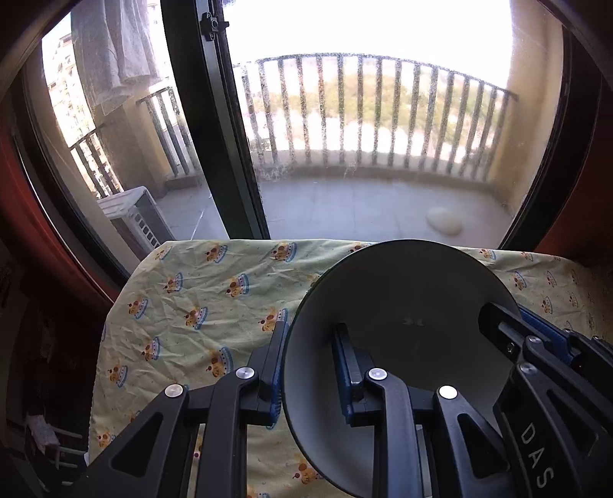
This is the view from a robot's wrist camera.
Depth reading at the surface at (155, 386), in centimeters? 23.5 centimetres.
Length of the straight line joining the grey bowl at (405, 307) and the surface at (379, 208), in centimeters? 47.3 centimetres.
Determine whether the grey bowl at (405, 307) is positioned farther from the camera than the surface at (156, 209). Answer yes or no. No.
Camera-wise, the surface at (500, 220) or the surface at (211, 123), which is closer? The surface at (211, 123).
